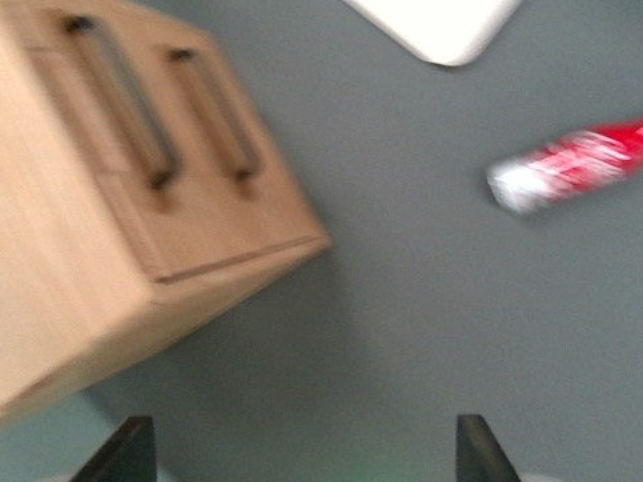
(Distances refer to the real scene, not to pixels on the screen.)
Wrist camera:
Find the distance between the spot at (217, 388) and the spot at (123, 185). 48.0 centimeters
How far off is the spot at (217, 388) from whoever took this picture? 80.7 centimeters
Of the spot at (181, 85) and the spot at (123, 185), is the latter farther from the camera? no
